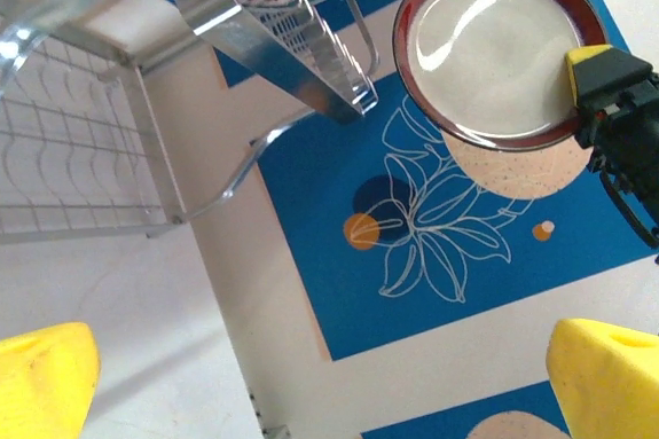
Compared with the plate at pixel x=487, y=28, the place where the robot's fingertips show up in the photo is lower.
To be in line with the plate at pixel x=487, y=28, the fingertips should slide 6.5 inches to the right.
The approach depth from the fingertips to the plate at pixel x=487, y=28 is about 15.2 inches.
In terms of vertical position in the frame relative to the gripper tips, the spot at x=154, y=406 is further down.
